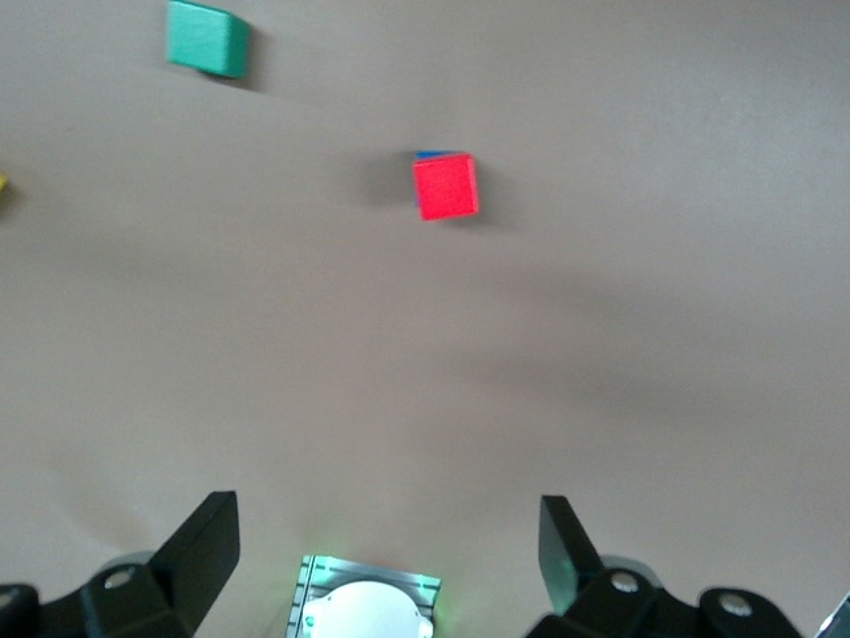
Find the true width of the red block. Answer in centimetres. About 5.5 cm.
